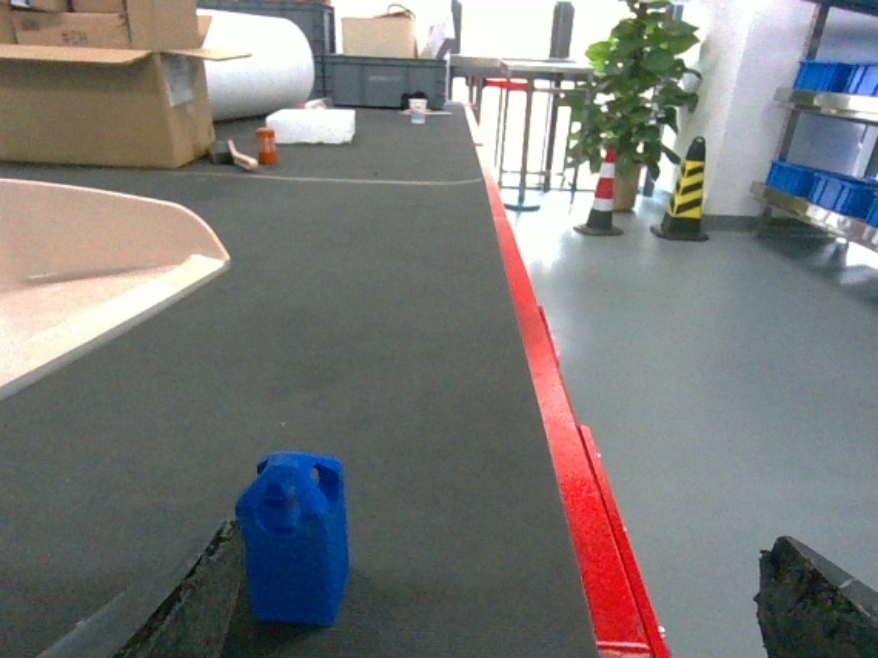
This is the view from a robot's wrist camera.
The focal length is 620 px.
<question>teleop check: sideways distance from claw to the tray seen at column 68, row 262?
[1] left: 0.21 m
[2] right: 0.21 m</question>
<answer>[1]</answer>
<question>After going 0.5 m forward, am I still short of the tray seen at column 68, row 262?
[1] Yes
[2] No</question>
<answer>[2]</answer>
